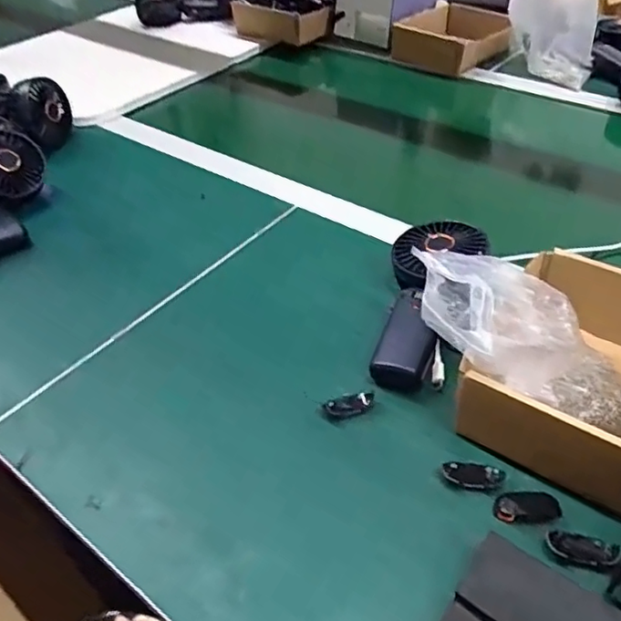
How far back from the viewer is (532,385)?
0.442 metres

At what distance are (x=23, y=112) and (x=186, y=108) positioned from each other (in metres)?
0.667

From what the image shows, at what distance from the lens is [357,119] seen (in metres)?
1.286

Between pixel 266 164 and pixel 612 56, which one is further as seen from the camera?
pixel 266 164

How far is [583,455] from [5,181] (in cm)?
75.0

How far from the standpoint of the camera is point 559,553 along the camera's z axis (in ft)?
1.238

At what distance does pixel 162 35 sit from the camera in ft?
3.886

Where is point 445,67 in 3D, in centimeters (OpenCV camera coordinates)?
(25.1, -45.1, 111.1)

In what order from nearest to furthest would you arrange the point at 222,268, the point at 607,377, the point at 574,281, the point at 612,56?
the point at 607,377 < the point at 574,281 < the point at 222,268 < the point at 612,56

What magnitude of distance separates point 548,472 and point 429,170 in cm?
129.9

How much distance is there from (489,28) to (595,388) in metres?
0.915

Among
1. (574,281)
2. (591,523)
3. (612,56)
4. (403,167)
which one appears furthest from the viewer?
(403,167)

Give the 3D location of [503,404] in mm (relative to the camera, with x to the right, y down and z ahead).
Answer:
(134, 65, 412)

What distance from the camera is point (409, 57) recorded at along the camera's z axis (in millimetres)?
1088

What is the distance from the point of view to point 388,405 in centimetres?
47.7

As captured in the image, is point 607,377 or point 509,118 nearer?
point 607,377

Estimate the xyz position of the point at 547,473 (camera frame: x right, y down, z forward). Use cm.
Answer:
(16.3, 11.2, 41.0)

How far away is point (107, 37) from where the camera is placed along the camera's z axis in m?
1.303

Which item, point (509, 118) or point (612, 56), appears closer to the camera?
point (612, 56)

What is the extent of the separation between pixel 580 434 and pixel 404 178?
53.21 inches

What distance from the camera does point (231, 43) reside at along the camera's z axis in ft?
4.186

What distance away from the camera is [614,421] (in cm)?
43.6
